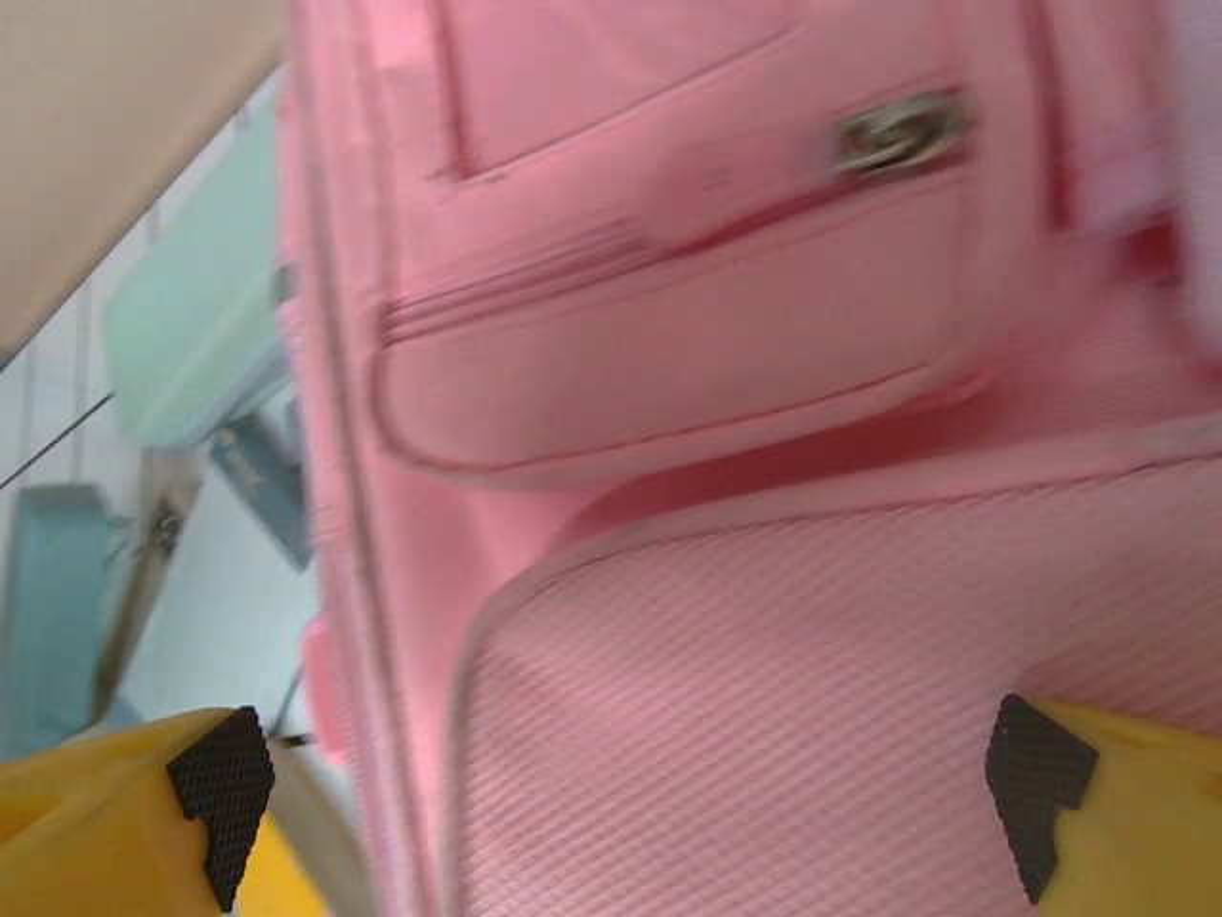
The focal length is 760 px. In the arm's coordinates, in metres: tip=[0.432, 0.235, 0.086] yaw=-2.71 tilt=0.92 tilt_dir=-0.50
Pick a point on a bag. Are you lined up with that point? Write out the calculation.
Bag: at (701, 686)
Going straight down, the gripper lands at: (732, 725)
Error right in the image ~ -0.005 m
Error up in the image ~ 0.006 m
Image right, in the arm's axes = (cos(yaw), sin(yaw)) = (cos(-2.71), sin(-2.71)) = (-0.908, -0.418)
Image up, in the arm's axes = (-sin(yaw), cos(yaw)) = (0.418, -0.908)
Move = error right * image right + error up * image up = -0.005 * (-0.908, -0.418) + 0.006 * (0.418, -0.908) = (0.007, -0.003) m
Target = tip + move = (0.432, 0.235) + (0.007, -0.003) = (0.439, 0.232) m
Length of the move = sqrt(0.007**2 + (-0.003)**2) = 0.008 m
Lined up (within 0.02 m)? 0.008 < 0.02, so yes
